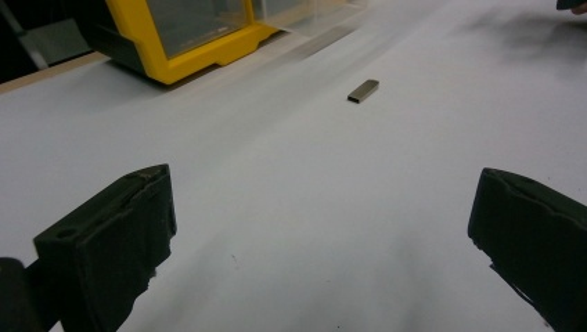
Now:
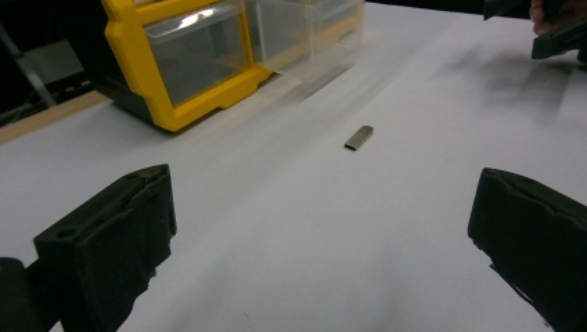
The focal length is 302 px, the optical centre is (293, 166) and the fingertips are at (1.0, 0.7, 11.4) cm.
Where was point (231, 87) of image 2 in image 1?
[230, 42]
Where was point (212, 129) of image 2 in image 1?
[208, 84]
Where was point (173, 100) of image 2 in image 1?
[167, 51]
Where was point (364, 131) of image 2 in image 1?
[369, 84]
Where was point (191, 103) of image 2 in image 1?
[186, 55]
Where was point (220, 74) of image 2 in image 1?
[219, 30]
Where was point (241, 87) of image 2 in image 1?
[240, 44]
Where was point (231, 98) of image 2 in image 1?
[230, 55]
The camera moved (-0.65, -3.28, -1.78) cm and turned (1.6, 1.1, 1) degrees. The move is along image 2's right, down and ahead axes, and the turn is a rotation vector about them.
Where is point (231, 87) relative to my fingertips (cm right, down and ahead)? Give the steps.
In image 1: (230, 42)
Lens distortion: small
Corrected for the turn = (230, 42) rotated by (-1.6, -1.1, -1) degrees = (223, 52)
Disparity in y = 52 - 87 = -35 px
Pixels from centre = 52 - 166 = -114 px
Depth = (focal length × move down - pixels from centre × move ahead) / disparity = (302 × (-3.28) - (-114) × (-1.78)) / (-35) = (-990.56 - 202.92) / (-35) = -1193.48 / (-35) = 34.1 cm
Right of the camera = (x - centre x) × depth / focal length = (231 - 293) × 34.1 / 302 = -7.0 cm
Down from the camera = (y - centre y) × depth / focal length = (87 - 166) × 34.1 / 302 = -8.9 cm
Offset = (right, down, depth) - fingertips = (-7.0, -8.9, 34.1) - (1.0, 0.7, 11.4) = (-8.0, -9.6, 22.7) cm
Would the fingertips close on that exact spot? no
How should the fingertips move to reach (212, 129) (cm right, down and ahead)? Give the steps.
In image 1: (208, 84)
Lens distortion: small
Corrected for the turn = (208, 84) rotated by (-1.6, -1.1, -1) degrees = (201, 94)
Disparity in y = 94 - 129 = -35 px
Pixels from centre = 94 - 166 = -72 px
Depth = (focal length × move down - pixels from centre × move ahead) / disparity = (302 × (-3.28) - (-72) × (-1.78)) / (-35) = (-990.56 - 128.16) / (-35) = -1118.72 / (-35) = 32.0 cm
Right of the camera = (x - centre x) × depth / focal length = (212 - 293) × 32.0 / 302 = -8.6 cm
Down from the camera = (y - centre y) × depth / focal length = (129 - 166) × 32.0 / 302 = -3.9 cm
Offset = (right, down, depth) - fingertips = (-8.6, -3.9, 32.0) - (1.0, 0.7, 11.4) = (-9.6, -4.6, 20.6) cm
Would the fingertips close on that exact spot? no
